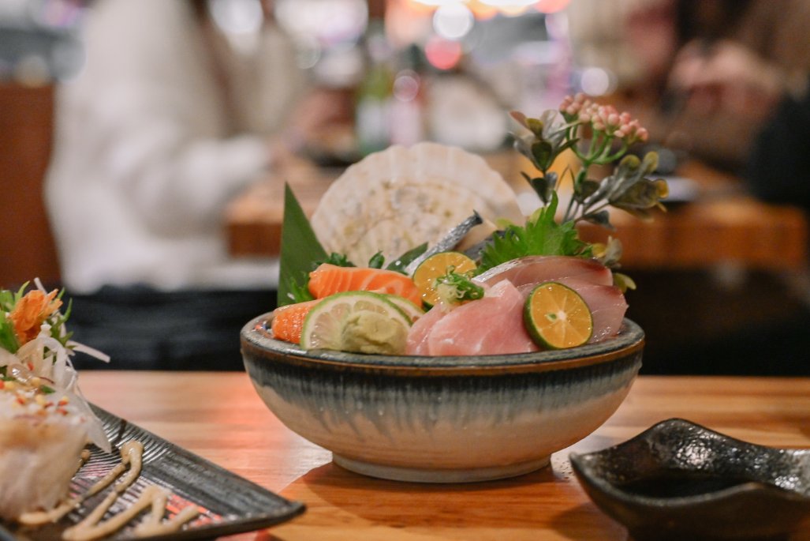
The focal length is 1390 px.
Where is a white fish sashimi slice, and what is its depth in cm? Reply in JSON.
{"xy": [547, 270], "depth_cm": 61.8}
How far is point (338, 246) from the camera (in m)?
0.727
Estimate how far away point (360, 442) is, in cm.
59.0
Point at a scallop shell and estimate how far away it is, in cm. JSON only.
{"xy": [408, 200], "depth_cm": 72.3}
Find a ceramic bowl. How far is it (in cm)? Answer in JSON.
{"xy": [442, 404], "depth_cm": 56.5}
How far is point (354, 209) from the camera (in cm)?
72.3
